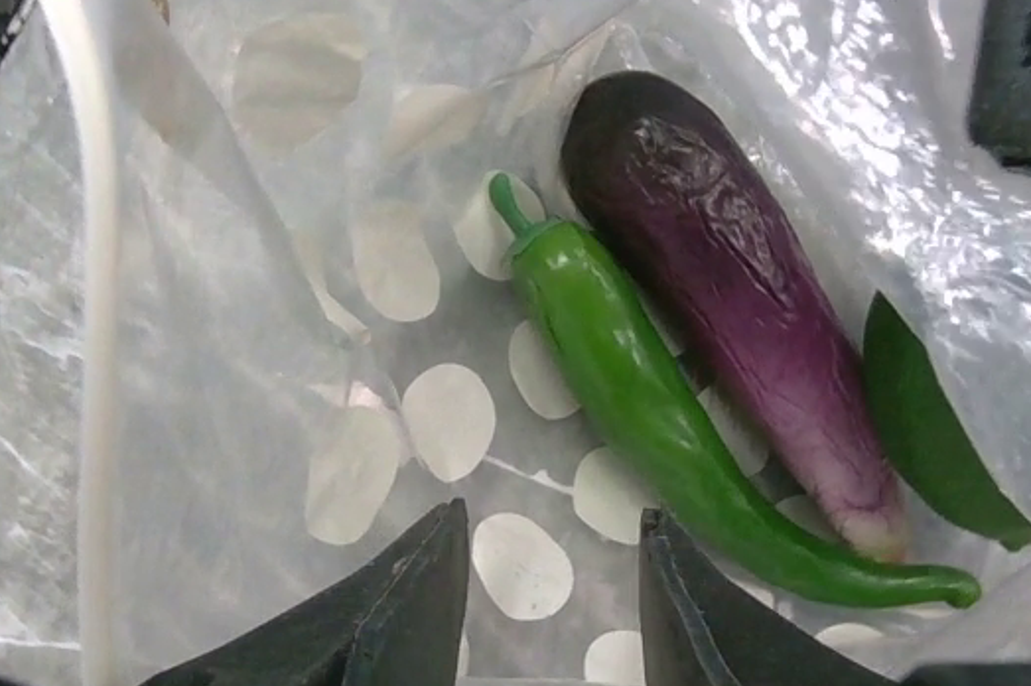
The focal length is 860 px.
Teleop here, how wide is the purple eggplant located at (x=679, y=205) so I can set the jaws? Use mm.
approx. 38 mm
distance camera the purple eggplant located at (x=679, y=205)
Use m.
approx. 0.222 m
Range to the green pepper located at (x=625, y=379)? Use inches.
approx. 8.7 in
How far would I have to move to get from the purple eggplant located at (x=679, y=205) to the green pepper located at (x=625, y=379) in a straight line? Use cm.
approx. 4.7 cm
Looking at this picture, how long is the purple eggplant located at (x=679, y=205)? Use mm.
approx. 143 mm
